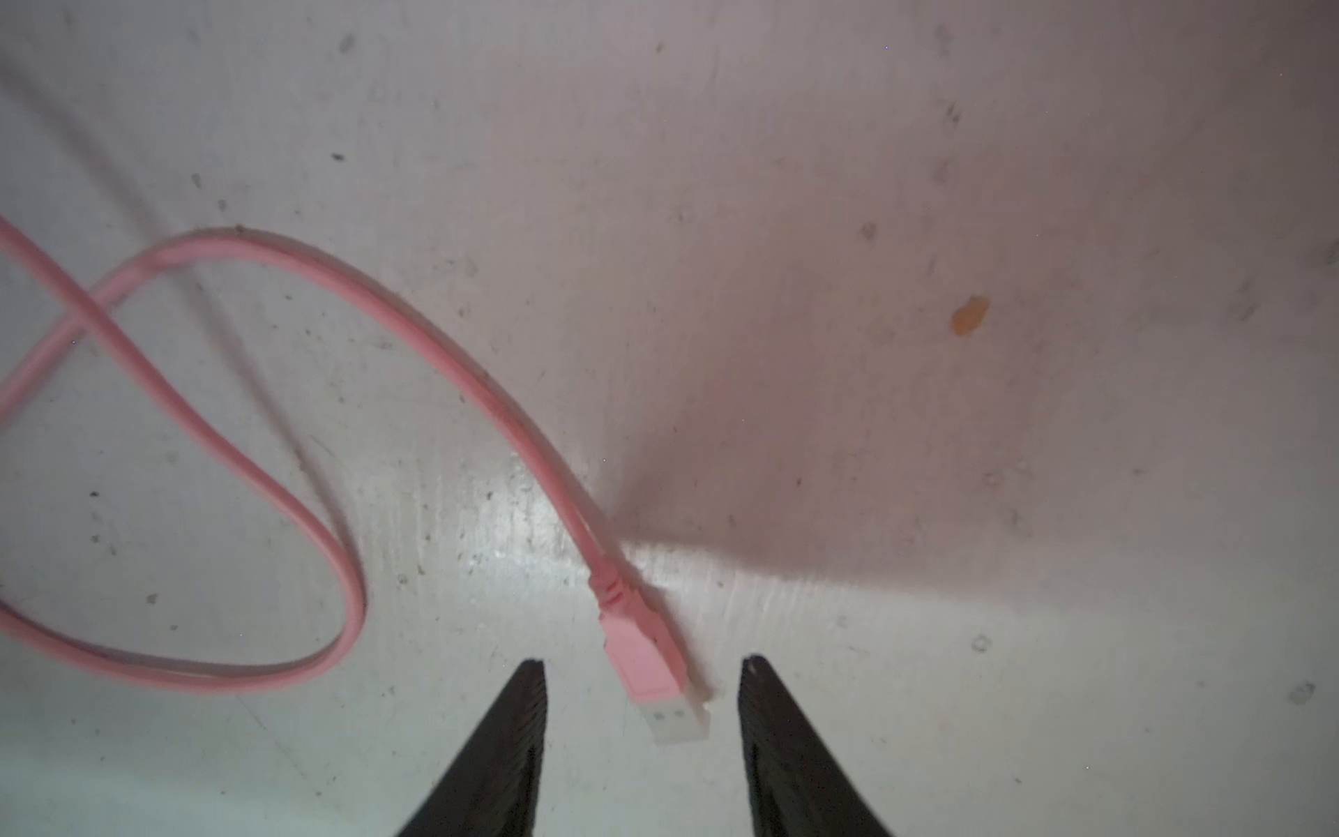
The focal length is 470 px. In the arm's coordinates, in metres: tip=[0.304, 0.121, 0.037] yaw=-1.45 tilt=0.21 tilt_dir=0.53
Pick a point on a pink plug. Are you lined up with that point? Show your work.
Pink plug: pixel (636, 657)
Going straight down, the gripper lands at: (646, 603)
Offset right in the picture ≈ -0.003 m
Offset up in the picture ≈ -0.015 m
Picture right, in the arm's axes = (cos(yaw), sin(yaw)) = (cos(-1.45), sin(-1.45)) = (0.121, -0.993)
Picture up, in the arm's axes = (-sin(yaw), cos(yaw)) = (0.993, 0.121)
Move = offset right · picture right + offset up · picture up = -0.003 · (0.121, -0.993) + (-0.015) · (0.993, 0.121) = (-0.015, 0.001) m
New position = tip + move = (0.304, 0.121) + (-0.015, 0.001) = (0.289, 0.122) m
Length of the move = √((-0.015)² + 0.001²) = 0.015 m
Lined up (within 0.02 m)? 0.015 < 0.02, so yes
